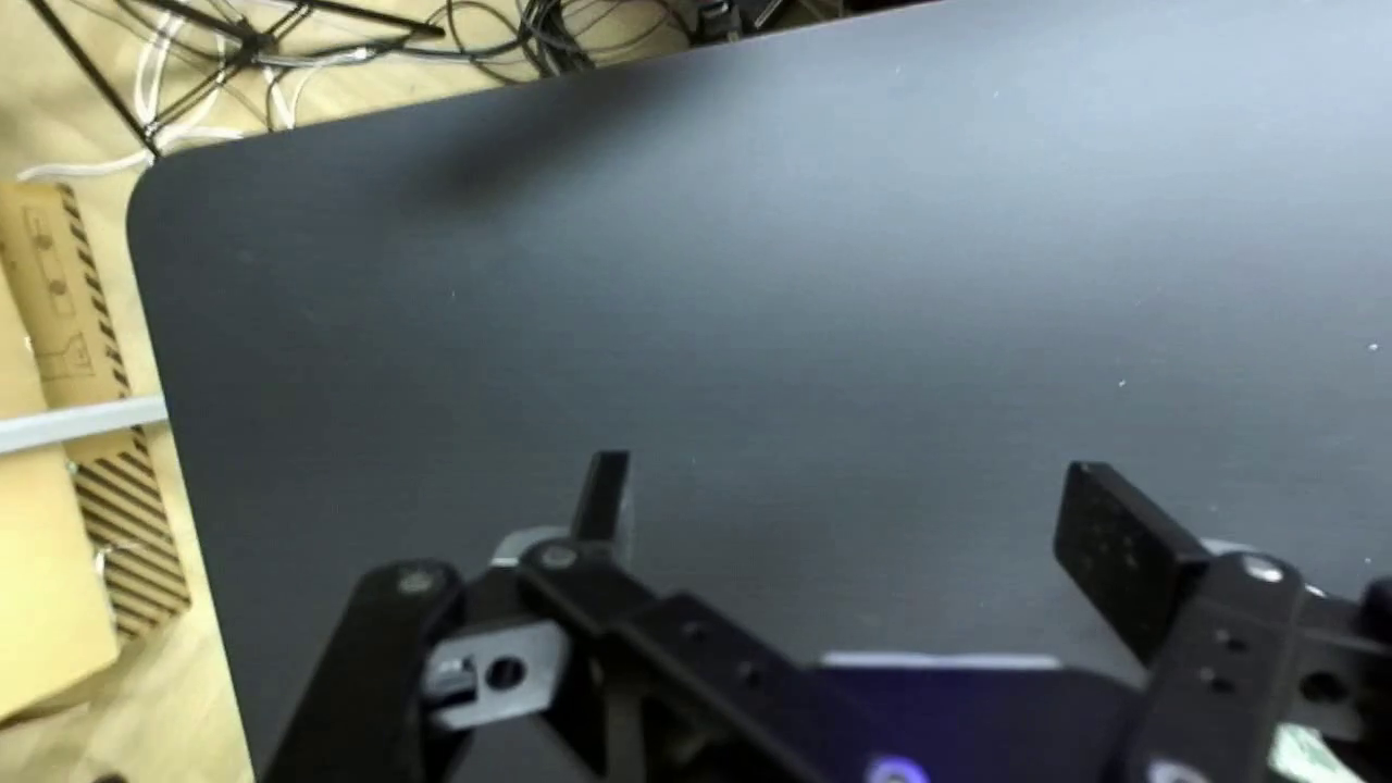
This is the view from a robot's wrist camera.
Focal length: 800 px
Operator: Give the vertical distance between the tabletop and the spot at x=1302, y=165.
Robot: ~0 mm
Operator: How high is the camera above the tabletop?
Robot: ~458 mm
